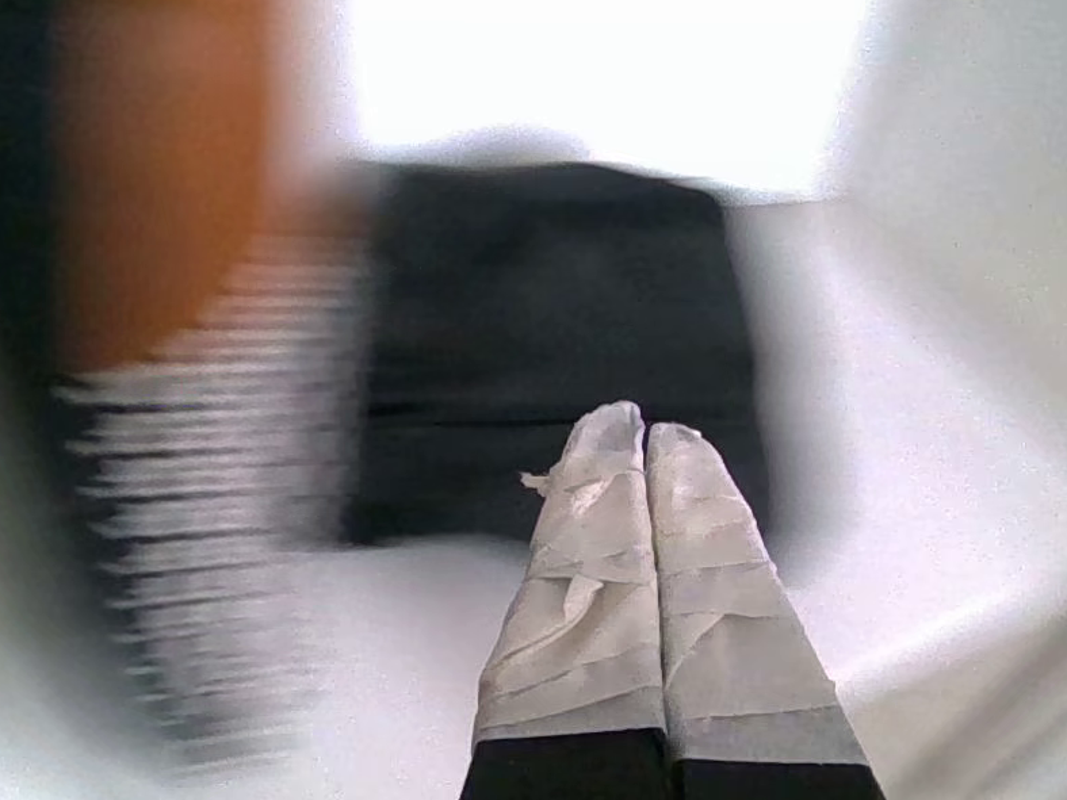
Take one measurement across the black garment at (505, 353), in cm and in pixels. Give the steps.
Actual span ≈ 25.0 cm
Endpoints: (369, 357), (752, 347)
Span in the image = √((752 − 369)² + (357 − 347)²) = 383 px
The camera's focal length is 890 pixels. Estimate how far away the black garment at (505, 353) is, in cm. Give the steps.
Depth = focal length × actual span ÷ span in the image = 890 × 25.0 ÷ 383 = 58.1 cm
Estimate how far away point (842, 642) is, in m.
0.545
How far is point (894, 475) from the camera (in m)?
0.686
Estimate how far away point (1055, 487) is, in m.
0.732
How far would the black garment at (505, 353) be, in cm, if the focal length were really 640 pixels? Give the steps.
Depth = focal length × actual span ÷ span in the image = 640 × 25.0 ÷ 383 = 41.8 cm
